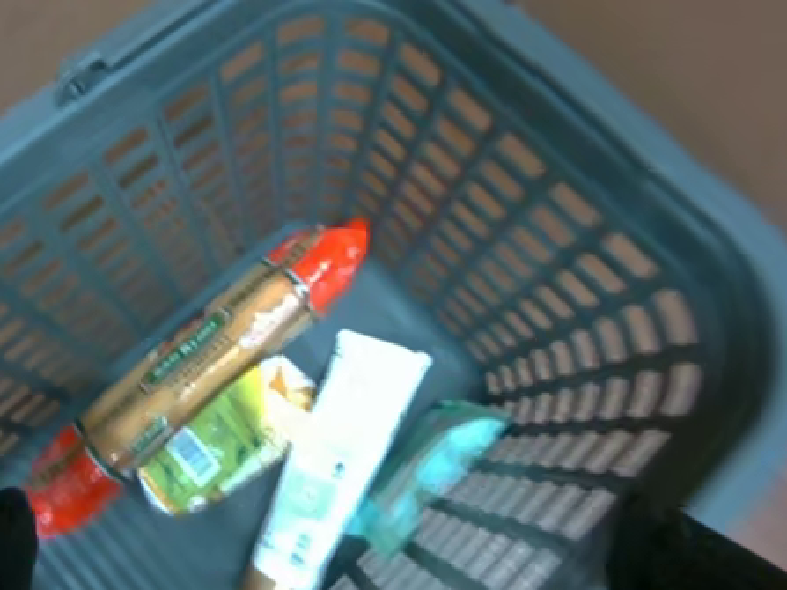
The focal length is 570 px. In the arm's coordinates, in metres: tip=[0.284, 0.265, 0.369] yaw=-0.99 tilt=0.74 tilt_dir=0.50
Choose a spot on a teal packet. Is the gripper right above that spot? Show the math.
Teal packet: at (437, 455)
Going straight down, the gripper lands at: (275, 489)
Gap right in the picture ≈ 0.107 m
Gap up in the picture ≈ 0.024 m
Picture right, in the arm's axes = (cos(yaw), sin(yaw)) = (cos(-0.99), sin(-0.99)) = (0.549, -0.836)
Picture up, in the arm's axes = (-sin(yaw), cos(yaw)) = (0.836, 0.549)
Move = gap right * picture right + gap up * picture up = 0.107 * (0.549, -0.836) + 0.024 * (0.836, 0.549) = (0.079, -0.076) m
Goal = tip + move = (0.284, 0.265) + (0.079, -0.076) = (0.363, 0.189) m
Length of the move = sqrt(0.079^2 + (-0.076)^2) = 0.110 m
Lined up (within 0.02 m)? 0.110 >= 0.02, so no
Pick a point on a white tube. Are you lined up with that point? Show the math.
White tube: at (337, 449)
Going straight down, the gripper lands at: (275, 489)
Gap right in the picture ≈ 0.043 m
Gap up in the picture ≈ 0.028 m
Picture right, in the arm's axes = (cos(yaw), sin(yaw)) = (cos(-0.99), sin(-0.99)) = (0.549, -0.836)
Picture up, in the arm's axes = (-sin(yaw), cos(yaw)) = (0.836, 0.549)
Move = gap right * picture right + gap up * picture up = 0.043 * (0.549, -0.836) + 0.028 * (0.836, 0.549) = (0.047, -0.021) m
Goal = tip + move = (0.284, 0.265) + (0.047, -0.021) = (0.331, 0.244) m
Length of the move = sqrt(0.047^2 + (-0.021)^2) = 0.051 m
Lined up (within 0.02 m)? 0.051 >= 0.02, so no
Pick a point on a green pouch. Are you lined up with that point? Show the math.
Green pouch: at (208, 441)
Going straight down, the gripper lands at: (275, 489)
Gap right in the picture ≈ -0.047 m
Gap up in the picture ≈ 0.032 m
Picture right, in the arm's axes = (cos(yaw), sin(yaw)) = (cos(-0.99), sin(-0.99)) = (0.549, -0.836)
Picture up, in the arm's axes = (-sin(yaw), cos(yaw)) = (0.836, 0.549)
Move = gap right * picture right + gap up * picture up = -0.047 * (0.549, -0.836) + 0.032 * (0.836, 0.549) = (0.001, 0.057) m
Goal = tip + move = (0.284, 0.265) + (0.001, 0.057) = (0.285, 0.322) m
Length of the move = sqrt(0.001^2 + 0.057^2) = 0.057 m
Lined up (within 0.02 m)? 0.057 >= 0.02, so no
